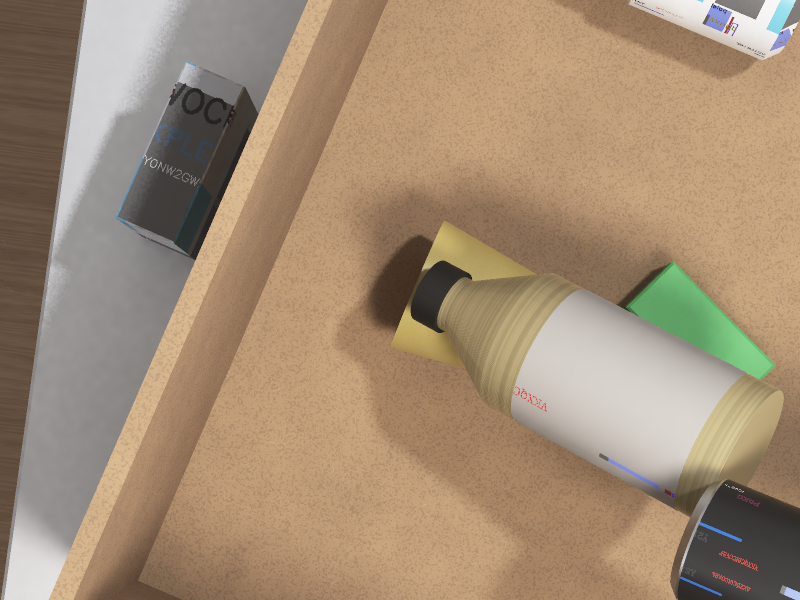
[request] Camera distance of the box near 189,161?
[reply] That's 91.0 cm.
[request] Let me check the distance from the point at 14,347 to the point at 393,581.
[reply] They're about 96.1 cm apart.
[request] Which has the larger depth value, the bottle near 603,381 or the point at 707,138?
[reply] Probably the point at 707,138.
[request] Quick sanity check: the point at 14,347 more than 300 cm out from the camera? Return a boolean.
[reply] False
